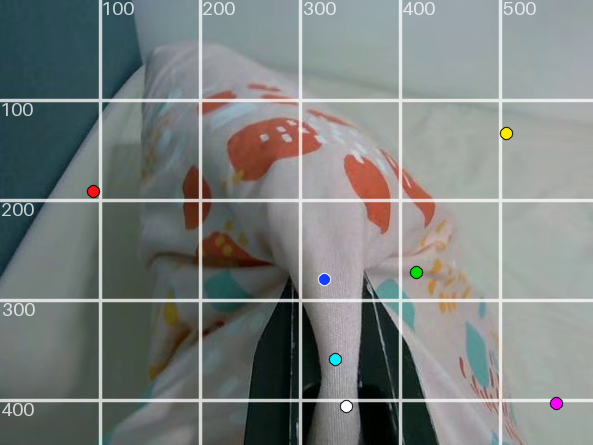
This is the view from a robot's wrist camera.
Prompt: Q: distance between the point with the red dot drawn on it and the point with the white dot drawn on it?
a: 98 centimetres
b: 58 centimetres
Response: b

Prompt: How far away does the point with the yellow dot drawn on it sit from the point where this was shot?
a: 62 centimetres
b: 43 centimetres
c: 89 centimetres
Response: c

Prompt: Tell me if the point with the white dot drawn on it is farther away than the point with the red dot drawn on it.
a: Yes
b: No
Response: b

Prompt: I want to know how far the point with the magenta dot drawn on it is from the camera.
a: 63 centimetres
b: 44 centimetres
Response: b

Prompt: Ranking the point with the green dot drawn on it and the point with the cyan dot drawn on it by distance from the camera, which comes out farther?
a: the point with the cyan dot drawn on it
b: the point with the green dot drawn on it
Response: b

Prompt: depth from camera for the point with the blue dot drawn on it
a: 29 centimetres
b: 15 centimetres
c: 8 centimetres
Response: c

